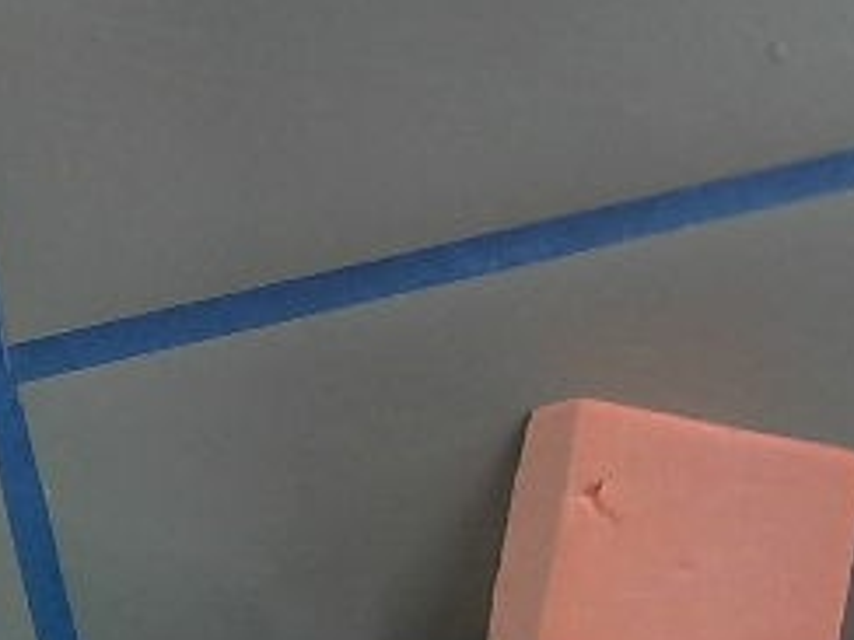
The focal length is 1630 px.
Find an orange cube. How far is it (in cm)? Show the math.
Position in the image: (680, 547)
Edges: (509, 531), (846, 592)
Size in pixels = sqrt((846 - 509)^2 + (592 - 531)^2) = 342 px
Real size ≈ 7.4 cm
Distance = focal length * real size / size in pixels = 1630 * 7.4 / 342 = 35.3 cm
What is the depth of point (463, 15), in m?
0.404
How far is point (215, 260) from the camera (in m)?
0.401
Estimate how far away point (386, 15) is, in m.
0.403
